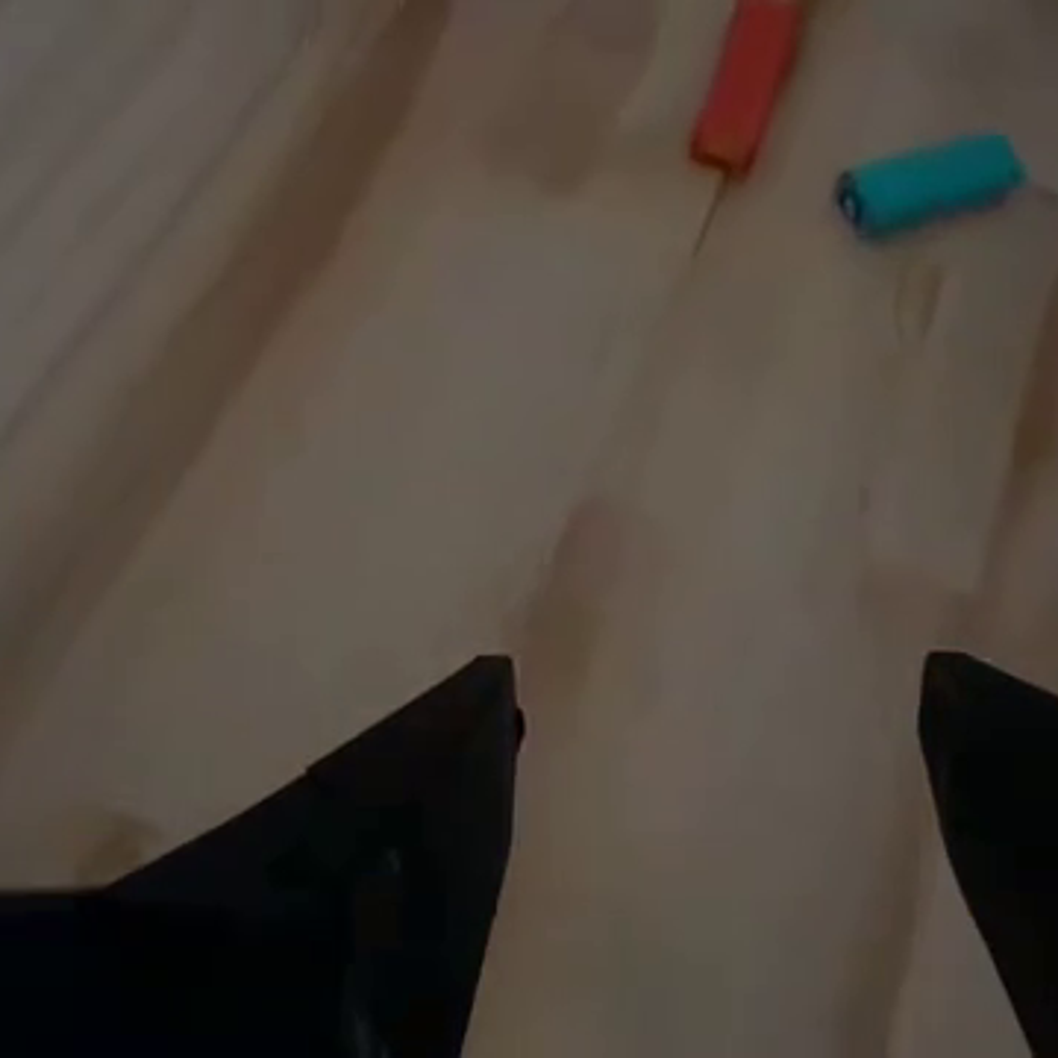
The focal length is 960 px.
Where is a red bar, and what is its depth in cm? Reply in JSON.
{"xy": [747, 83], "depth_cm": 36.8}
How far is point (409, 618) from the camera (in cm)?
28.2
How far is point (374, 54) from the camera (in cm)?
35.0
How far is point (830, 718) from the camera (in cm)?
29.7
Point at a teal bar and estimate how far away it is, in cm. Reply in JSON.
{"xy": [927, 180], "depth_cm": 36.3}
